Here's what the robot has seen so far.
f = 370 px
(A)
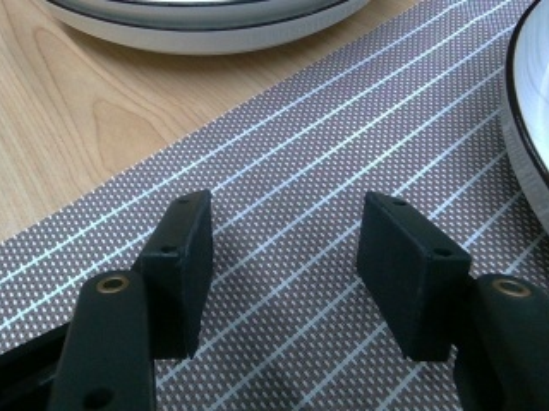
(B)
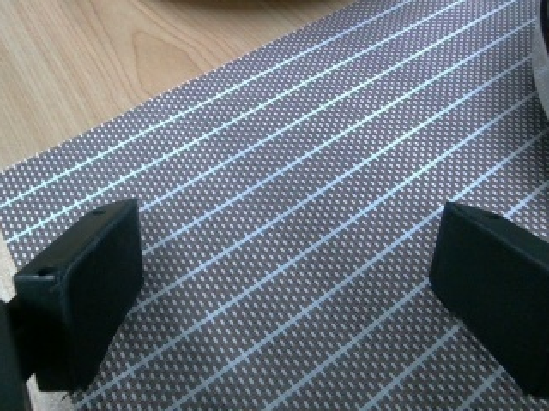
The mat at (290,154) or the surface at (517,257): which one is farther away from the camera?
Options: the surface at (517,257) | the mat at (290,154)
the mat at (290,154)
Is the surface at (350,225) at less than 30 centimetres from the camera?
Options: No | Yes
Yes
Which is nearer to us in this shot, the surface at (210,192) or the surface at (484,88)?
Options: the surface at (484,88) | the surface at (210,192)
the surface at (210,192)
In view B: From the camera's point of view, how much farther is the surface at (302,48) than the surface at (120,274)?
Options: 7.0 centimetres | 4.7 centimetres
7.0 centimetres
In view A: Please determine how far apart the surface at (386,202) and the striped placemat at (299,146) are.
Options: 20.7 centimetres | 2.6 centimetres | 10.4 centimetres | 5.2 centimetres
5.2 centimetres
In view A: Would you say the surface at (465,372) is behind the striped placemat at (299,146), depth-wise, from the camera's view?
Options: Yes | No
No
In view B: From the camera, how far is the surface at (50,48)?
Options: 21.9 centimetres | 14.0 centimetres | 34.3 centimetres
14.0 centimetres
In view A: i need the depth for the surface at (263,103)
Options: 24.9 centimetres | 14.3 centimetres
14.3 centimetres
